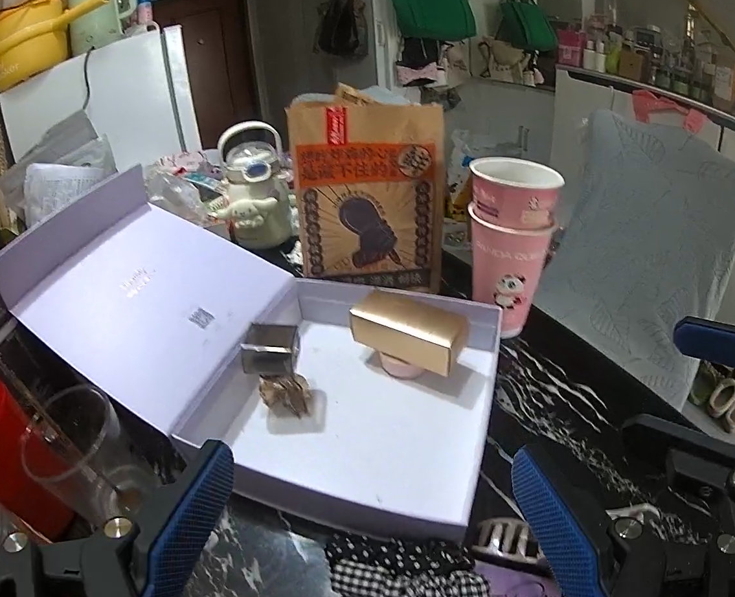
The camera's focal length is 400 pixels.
A straight line from the checked scrunchie at pixel 409,577 to the dark square cap at pixel 272,348 would be 7.9 in long.
The distance from the blue-grey cushioned chair at pixel 649,260 to the open lilac box at pixel 454,416 is 26.7 in.
From the viewpoint of this photo, the dark square cap at pixel 272,348 is 12.3 in away.
Of the blue-grey cushioned chair at pixel 649,260 and the checked scrunchie at pixel 409,577, the camera is farther from the blue-grey cushioned chair.
Of the brown paper bag at pixel 367,197 and the gold box at pixel 409,334, the one nearer the lens is the gold box.
Weighing the open lilac box at pixel 454,416 against the spot at 669,254 for camera distance, the nearer is the open lilac box at pixel 454,416.
The distance of the gold box at pixel 409,334 from the brown paper bag at pixel 367,197 is about 6.0 in.
The spot at 543,575 appears at a camera distance of 7.9 in.
